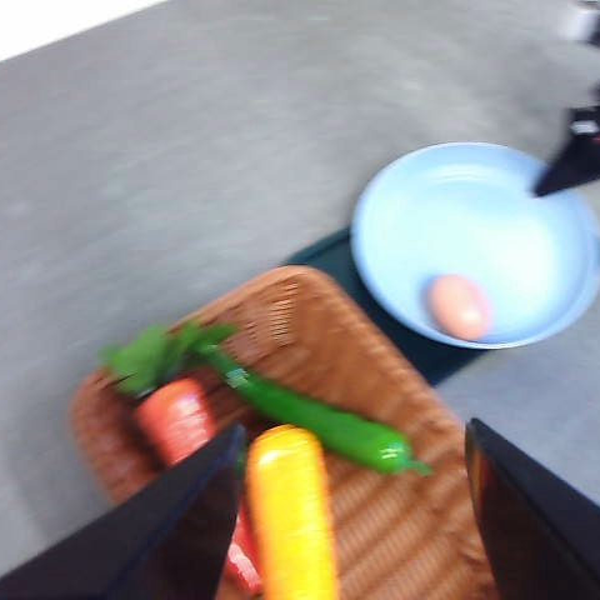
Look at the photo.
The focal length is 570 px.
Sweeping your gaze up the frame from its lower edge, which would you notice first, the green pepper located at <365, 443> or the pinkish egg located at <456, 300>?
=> the green pepper
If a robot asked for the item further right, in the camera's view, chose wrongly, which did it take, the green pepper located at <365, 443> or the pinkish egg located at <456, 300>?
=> the green pepper
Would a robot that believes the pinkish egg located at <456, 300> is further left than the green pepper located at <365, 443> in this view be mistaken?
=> yes
